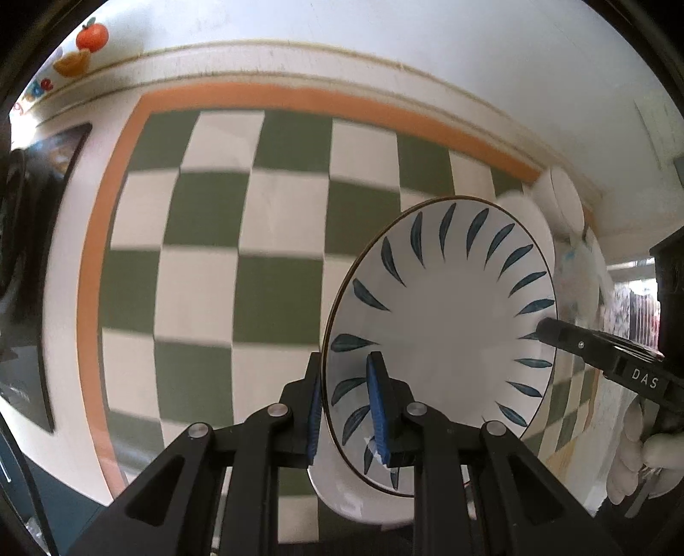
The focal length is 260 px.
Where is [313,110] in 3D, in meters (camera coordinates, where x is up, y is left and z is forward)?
(0.198, 0.035, 0.236)

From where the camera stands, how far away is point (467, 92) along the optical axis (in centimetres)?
25.0

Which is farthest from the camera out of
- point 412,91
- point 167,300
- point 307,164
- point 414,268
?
point 412,91

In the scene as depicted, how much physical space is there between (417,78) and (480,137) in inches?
5.08

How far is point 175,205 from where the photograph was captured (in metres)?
0.196

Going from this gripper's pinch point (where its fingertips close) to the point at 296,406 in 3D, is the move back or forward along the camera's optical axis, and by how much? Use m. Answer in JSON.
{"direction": "back", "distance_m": 0.048}

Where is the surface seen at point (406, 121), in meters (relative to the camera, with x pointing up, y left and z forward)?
(0.208, -0.074, 0.266)

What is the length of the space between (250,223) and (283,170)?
61 millimetres

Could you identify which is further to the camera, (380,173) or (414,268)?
(380,173)

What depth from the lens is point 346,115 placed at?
0.246 meters

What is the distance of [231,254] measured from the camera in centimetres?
20.8

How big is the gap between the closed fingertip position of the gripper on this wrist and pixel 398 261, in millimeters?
58

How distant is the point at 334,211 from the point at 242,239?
87mm

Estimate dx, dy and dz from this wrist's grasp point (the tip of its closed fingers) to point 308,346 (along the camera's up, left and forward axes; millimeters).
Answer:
(-12, 31, 89)

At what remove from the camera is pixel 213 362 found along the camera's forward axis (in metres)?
0.197

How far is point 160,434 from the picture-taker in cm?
17.5

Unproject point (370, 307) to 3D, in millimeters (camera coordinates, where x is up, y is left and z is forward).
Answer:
(-8, -13, 132)

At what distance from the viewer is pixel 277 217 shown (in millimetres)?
220

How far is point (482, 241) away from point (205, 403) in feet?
0.825

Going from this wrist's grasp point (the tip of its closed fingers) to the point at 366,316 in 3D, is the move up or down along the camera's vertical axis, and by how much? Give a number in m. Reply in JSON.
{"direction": "up", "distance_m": 0.023}

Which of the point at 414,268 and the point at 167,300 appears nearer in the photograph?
the point at 414,268

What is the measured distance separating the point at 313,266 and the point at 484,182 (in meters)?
0.252

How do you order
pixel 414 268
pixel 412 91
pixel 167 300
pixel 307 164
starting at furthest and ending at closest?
1. pixel 412 91
2. pixel 307 164
3. pixel 167 300
4. pixel 414 268

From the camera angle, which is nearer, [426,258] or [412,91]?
[426,258]

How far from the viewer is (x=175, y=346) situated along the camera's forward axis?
18.9cm

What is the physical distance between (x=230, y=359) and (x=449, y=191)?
11.26 inches

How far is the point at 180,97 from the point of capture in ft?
0.647
